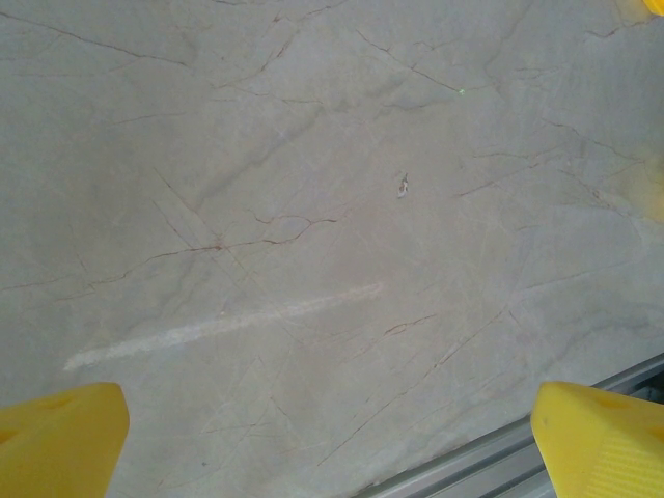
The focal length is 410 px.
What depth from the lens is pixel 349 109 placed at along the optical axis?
0.171 meters

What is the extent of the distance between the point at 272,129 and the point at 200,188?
0.036 metres

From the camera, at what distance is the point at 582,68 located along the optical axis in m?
0.224

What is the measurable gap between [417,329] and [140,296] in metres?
0.136

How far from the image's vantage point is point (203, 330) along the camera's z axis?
0.166 m

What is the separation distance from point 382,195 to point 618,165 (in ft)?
0.578

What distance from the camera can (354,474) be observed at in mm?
219

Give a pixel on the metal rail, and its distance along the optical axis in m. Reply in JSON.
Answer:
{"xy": [488, 458], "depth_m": 0.268}

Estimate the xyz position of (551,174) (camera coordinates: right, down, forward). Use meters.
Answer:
(0.129, -0.043, 0.232)

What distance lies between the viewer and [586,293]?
0.271 m

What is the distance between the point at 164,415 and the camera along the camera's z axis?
167 mm

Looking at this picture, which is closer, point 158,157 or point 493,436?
point 158,157

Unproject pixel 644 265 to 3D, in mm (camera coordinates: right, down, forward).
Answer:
(233, 11, 294)

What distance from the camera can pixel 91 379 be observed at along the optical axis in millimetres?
152

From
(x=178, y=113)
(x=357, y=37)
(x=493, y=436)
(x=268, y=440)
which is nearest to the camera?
(x=178, y=113)

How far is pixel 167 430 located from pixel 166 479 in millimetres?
24

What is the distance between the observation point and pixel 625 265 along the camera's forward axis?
0.931ft

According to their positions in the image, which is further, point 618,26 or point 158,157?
point 618,26
